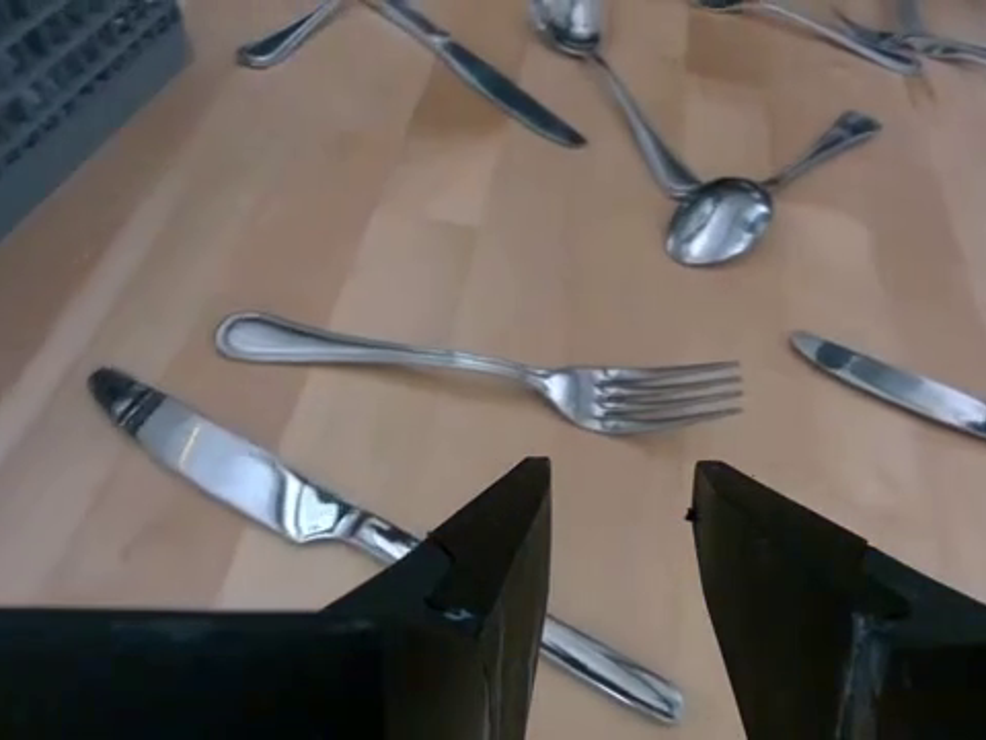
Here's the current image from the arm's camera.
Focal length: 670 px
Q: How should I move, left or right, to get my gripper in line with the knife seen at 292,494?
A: Left.
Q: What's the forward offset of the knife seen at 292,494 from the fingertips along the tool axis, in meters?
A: About 0.092 meters.
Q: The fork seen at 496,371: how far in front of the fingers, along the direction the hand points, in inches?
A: About 5.5 inches.
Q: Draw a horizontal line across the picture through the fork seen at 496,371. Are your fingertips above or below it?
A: Below.
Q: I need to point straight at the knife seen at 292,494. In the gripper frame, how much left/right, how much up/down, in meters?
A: 0.092 meters to the left / 0.054 meters down.
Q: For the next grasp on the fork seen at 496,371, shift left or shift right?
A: Left.
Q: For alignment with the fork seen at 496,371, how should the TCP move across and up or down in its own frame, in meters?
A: 0.029 meters to the left / 0.028 meters down.
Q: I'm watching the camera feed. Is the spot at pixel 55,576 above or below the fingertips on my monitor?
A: Below.
